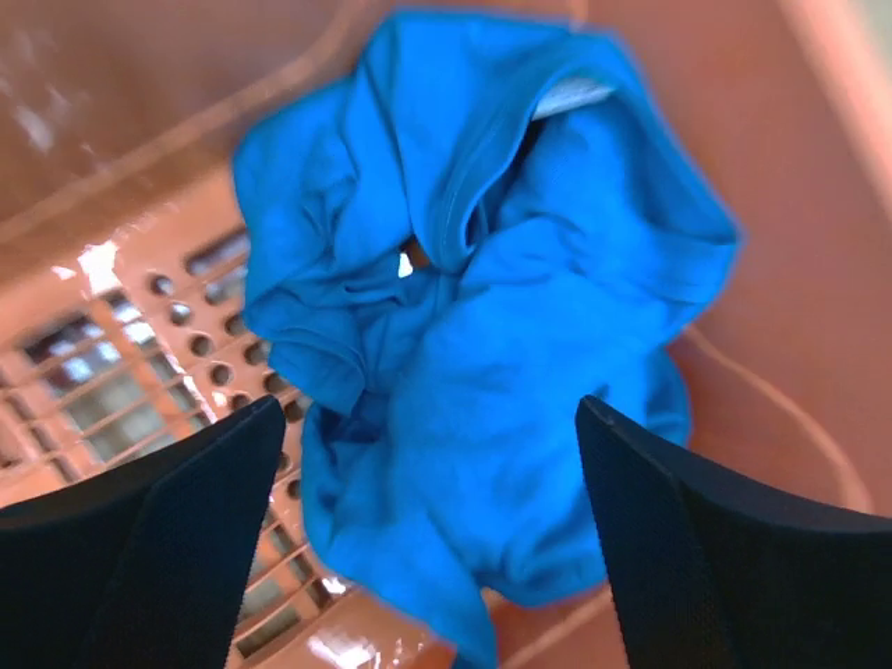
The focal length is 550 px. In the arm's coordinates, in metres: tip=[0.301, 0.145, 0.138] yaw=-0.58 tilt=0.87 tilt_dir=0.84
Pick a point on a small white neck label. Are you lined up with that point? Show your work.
Small white neck label: pixel (572, 98)
Spot straight below the gripper: (410, 393)
Gap right in the image ≈ 0.048 m
Gap up in the image ≈ 0.093 m
Image right, in the arm's axes = (cos(yaw), sin(yaw)) = (cos(-0.58), sin(-0.58)) = (0.836, -0.548)
Image up, in the arm's axes = (-sin(yaw), cos(yaw)) = (0.548, 0.836)
Move = gap right * image right + gap up * image up = 0.048 * (0.836, -0.548) + 0.093 * (0.548, 0.836) = (0.091, 0.051) m
Target = tip + move = (0.301, 0.145) + (0.091, 0.051) = (0.392, 0.196) m
Distance to move = sqrt(0.091^2 + 0.051^2) = 0.104 m
Lined up (within 0.02 m)? 0.104 >= 0.02, so no
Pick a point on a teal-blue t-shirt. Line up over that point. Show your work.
Teal-blue t-shirt: pixel (488, 350)
Spot straight below the gripper: (410, 393)
Gap right in the image ≈ 0.025 m
Gap up in the image ≈ 0.015 m
Image right, in the arm's axes = (cos(yaw), sin(yaw)) = (cos(-0.58), sin(-0.58)) = (0.836, -0.548)
Image up, in the arm's axes = (-sin(yaw), cos(yaw)) = (0.548, 0.836)
Move = gap right * image right + gap up * image up = 0.025 * (0.836, -0.548) + 0.015 * (0.548, 0.836) = (0.029, -0.001) m
Target = tip + move = (0.301, 0.145) + (0.029, -0.001) = (0.330, 0.144) m
Distance to move = sqrt(0.029^2 + (-0.001)^2) = 0.029 m
Lined up before the move (within 0.02 m)? 0.029 >= 0.02, so no
